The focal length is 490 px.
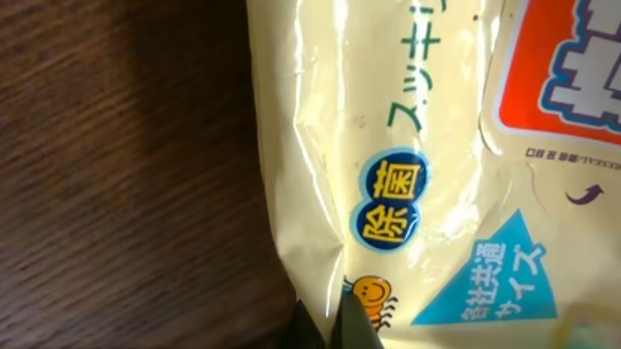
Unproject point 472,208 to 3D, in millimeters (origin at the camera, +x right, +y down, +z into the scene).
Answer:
(32, 7, 96)

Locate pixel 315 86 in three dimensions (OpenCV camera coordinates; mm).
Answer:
(1, -14, 76)

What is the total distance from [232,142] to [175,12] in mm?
26

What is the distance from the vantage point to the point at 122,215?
0.096 meters

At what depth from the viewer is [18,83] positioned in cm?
8.4

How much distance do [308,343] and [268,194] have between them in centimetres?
2.5

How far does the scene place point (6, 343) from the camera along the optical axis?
0.324ft

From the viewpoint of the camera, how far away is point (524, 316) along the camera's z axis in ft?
0.365

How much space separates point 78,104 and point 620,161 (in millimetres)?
101

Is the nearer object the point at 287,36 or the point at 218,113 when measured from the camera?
the point at 287,36

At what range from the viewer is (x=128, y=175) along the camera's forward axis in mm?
94

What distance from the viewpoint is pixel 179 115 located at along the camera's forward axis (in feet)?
0.302

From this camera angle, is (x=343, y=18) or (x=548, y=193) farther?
(x=548, y=193)

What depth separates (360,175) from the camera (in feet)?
0.276

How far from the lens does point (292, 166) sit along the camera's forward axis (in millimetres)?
80

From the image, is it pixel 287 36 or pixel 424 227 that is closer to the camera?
pixel 287 36

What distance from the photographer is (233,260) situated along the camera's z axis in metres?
0.105

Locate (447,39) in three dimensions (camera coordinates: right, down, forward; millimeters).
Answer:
(22, -22, 78)

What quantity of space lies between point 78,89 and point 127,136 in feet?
0.037

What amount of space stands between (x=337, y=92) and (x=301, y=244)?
0.027 metres

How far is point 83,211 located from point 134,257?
14mm
